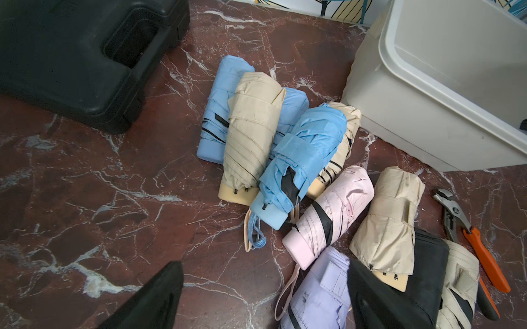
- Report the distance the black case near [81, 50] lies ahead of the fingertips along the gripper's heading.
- 7.2 inches
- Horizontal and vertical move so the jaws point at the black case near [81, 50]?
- Left: 8.2 inches, up: 4.0 inches
